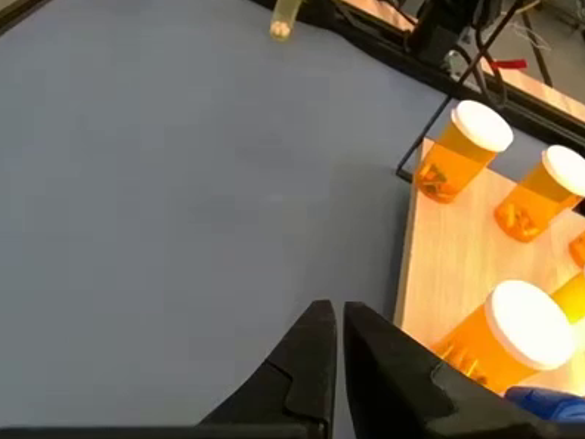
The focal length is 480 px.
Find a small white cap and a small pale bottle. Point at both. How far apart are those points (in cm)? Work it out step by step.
Small white cap: at (531, 327), depth ~ 21.9 cm
Small pale bottle: at (281, 14), depth ~ 50.1 cm
Difference in the image plane ~ 30.7 cm
Depth difference = 50.1 - 21.9 = 28.2 cm
Total distance = sqrt(difference in the image plane**2 + depth difference**2) = sqrt(30.7**2 + 28.2**2) = 41.7 cm
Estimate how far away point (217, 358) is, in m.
0.28
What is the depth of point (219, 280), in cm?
31.1
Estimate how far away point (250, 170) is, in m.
0.38
